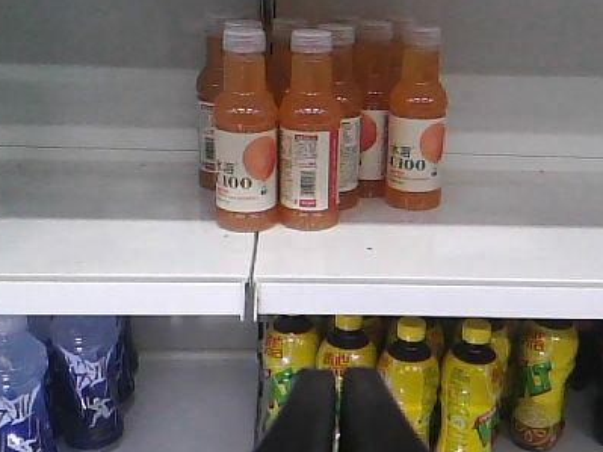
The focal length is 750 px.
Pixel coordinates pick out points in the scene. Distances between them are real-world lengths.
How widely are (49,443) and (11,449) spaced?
41 mm

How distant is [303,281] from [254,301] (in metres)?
0.046

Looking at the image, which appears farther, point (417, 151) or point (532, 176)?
point (532, 176)

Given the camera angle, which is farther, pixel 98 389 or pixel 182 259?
pixel 98 389

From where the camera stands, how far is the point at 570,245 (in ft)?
2.447

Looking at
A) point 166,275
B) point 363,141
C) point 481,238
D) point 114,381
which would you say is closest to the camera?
point 166,275

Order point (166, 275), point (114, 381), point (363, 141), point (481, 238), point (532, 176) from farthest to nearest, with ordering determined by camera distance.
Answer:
1. point (532, 176)
2. point (114, 381)
3. point (363, 141)
4. point (481, 238)
5. point (166, 275)

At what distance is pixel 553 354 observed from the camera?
2.768 ft

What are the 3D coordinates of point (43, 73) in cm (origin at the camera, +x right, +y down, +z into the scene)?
(-31.6, -18.7, 94.1)

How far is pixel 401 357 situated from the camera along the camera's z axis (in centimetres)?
77.7

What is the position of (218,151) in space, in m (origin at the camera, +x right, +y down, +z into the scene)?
(-0.082, -0.073, 0.745)

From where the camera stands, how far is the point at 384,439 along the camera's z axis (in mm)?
92

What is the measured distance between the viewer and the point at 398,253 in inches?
28.43

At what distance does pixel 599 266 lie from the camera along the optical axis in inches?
27.58

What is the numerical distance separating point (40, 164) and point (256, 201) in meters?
0.341

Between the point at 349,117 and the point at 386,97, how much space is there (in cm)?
7.0

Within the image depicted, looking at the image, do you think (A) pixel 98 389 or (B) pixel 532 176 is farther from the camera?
(B) pixel 532 176

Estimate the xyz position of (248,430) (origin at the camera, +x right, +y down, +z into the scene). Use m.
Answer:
(-0.066, 0.256, 0.941)

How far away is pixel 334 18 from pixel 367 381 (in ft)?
2.631

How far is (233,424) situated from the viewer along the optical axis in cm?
95.0

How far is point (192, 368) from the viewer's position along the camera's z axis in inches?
41.77

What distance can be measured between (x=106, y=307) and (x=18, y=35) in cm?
43.2

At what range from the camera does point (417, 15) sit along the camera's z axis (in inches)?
36.09
